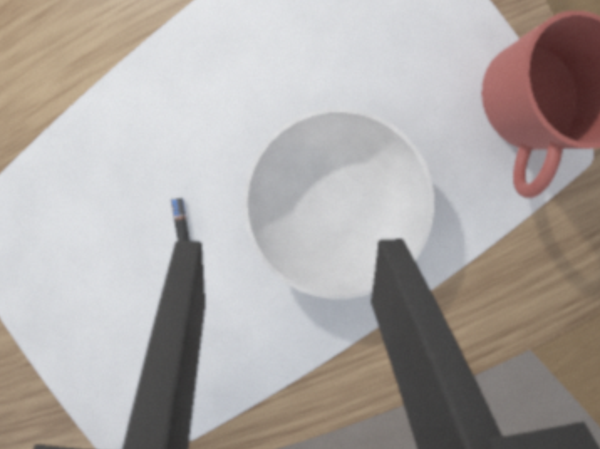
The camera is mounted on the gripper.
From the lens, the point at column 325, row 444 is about 1052 millimetres away.
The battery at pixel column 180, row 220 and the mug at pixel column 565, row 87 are 316 millimetres apart.
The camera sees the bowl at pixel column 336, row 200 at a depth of 388 millimetres.
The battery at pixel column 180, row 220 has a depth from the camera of 393 millimetres.
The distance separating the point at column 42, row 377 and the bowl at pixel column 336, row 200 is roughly 313 millimetres.
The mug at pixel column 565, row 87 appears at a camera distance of 363 millimetres.
